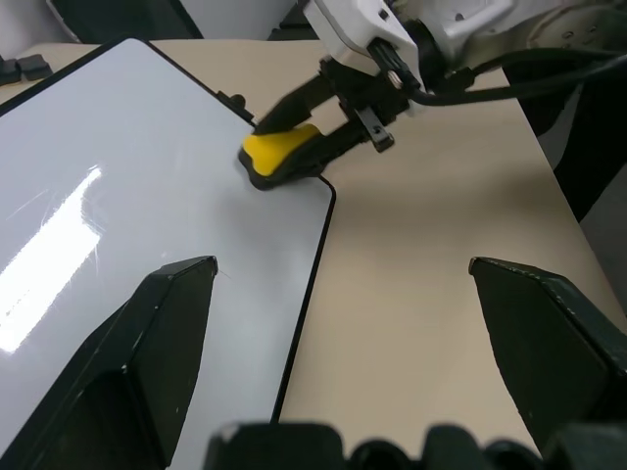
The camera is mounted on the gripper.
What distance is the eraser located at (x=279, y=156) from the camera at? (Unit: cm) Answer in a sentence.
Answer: I'd estimate 26 cm.
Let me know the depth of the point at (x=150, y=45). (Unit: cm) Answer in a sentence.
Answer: The depth is 29 cm.
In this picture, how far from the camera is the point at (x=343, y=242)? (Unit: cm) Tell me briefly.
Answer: 27 cm from the camera.
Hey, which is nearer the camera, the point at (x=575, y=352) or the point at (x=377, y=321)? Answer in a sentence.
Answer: The point at (x=575, y=352) sits closer.
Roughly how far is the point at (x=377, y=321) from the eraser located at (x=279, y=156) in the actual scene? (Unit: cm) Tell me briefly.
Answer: 13 cm
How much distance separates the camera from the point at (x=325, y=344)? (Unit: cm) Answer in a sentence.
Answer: It's about 22 cm away.
